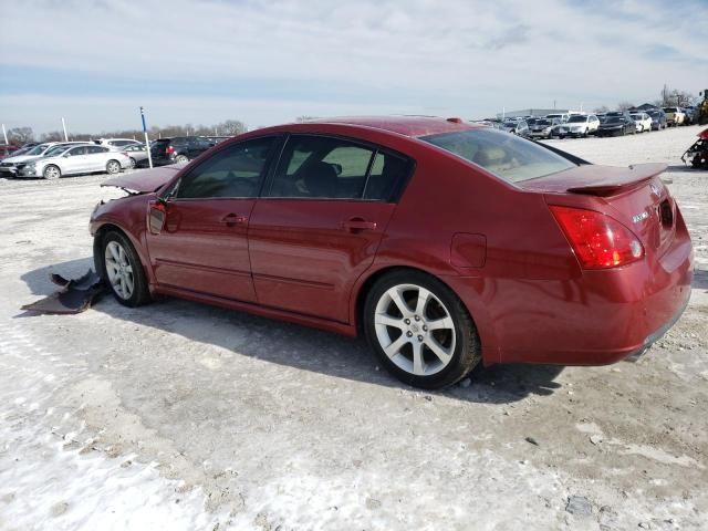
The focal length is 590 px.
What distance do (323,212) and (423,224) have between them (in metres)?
0.72

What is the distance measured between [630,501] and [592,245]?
3.66ft

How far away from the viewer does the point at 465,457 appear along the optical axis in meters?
2.74

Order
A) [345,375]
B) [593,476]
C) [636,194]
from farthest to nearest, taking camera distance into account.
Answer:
[345,375], [636,194], [593,476]

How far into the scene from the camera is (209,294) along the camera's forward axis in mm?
4477

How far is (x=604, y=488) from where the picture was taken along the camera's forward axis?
2475 millimetres

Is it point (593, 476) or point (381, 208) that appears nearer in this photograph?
point (593, 476)

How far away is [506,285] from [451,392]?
788 millimetres

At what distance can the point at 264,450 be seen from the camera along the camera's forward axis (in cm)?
288

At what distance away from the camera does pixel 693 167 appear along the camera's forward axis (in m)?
14.7

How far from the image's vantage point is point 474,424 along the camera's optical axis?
303 centimetres

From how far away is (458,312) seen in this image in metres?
3.14

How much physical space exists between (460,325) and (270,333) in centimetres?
177

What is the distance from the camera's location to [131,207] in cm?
503

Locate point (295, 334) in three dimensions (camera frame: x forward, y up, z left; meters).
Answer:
(4.40, -0.51, 0.43)

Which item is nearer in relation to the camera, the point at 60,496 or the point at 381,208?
the point at 60,496

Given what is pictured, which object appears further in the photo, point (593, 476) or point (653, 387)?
point (653, 387)

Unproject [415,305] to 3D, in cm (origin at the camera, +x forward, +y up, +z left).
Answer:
(337, -23, -35)

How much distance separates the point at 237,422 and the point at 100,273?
3.11 metres

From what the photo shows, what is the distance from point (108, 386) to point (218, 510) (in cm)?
157

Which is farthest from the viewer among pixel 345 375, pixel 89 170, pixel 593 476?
pixel 89 170

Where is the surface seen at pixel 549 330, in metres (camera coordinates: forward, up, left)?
(2.92, -0.32, -0.97)

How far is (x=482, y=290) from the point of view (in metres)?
3.02
